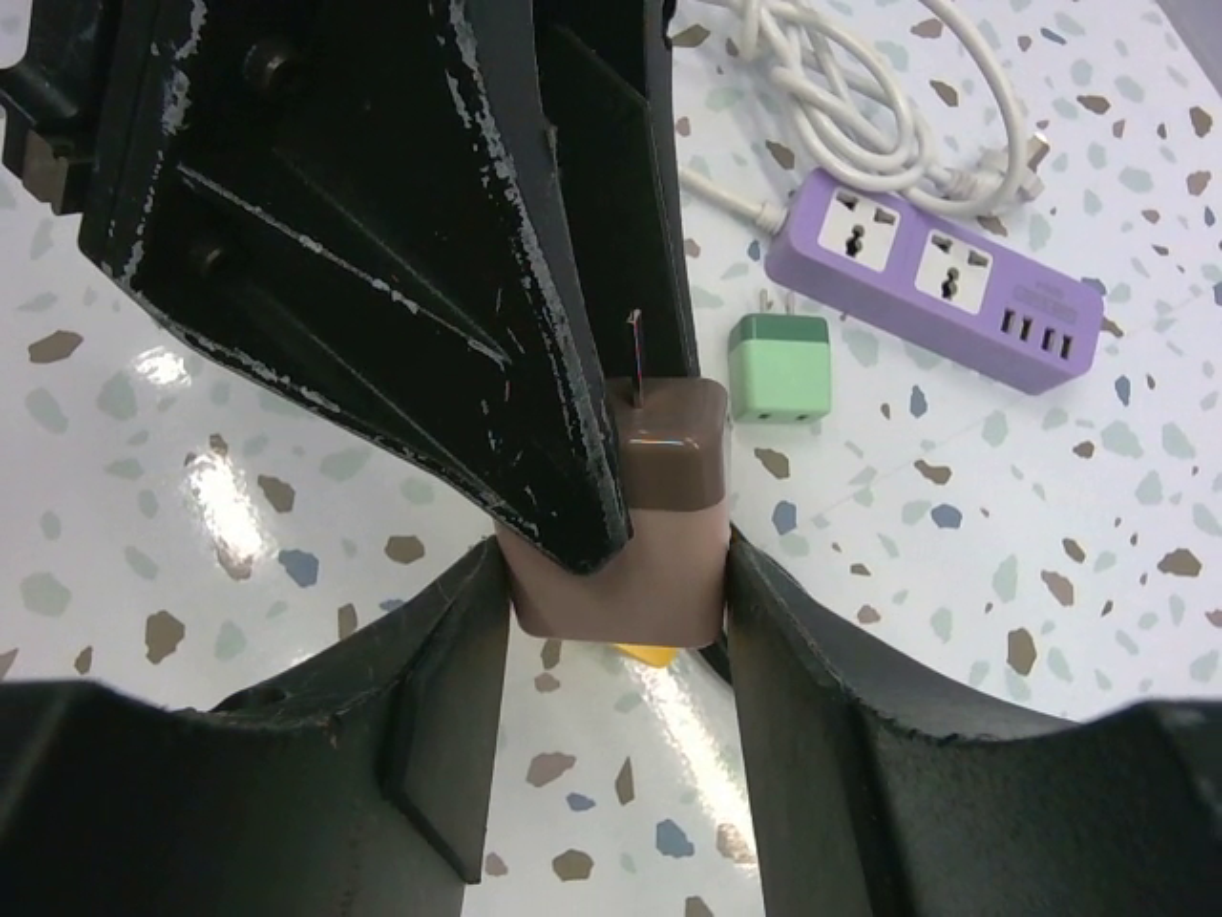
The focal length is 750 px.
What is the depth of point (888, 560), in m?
0.348
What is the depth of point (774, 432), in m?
0.351
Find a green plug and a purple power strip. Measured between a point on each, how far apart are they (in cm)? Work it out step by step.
Green plug: pixel (778, 352), depth ≈ 32.9 cm
Purple power strip: pixel (999, 314), depth ≈ 34.7 cm
Difference in the image plane ≈ 10.9 cm
Depth difference = 34.7 − 32.9 = 1.8 cm
Total distance = √(difference in the image plane² + depth difference²) = √(10.9² + 1.8²) = 11.0 cm
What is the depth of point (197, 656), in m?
0.293
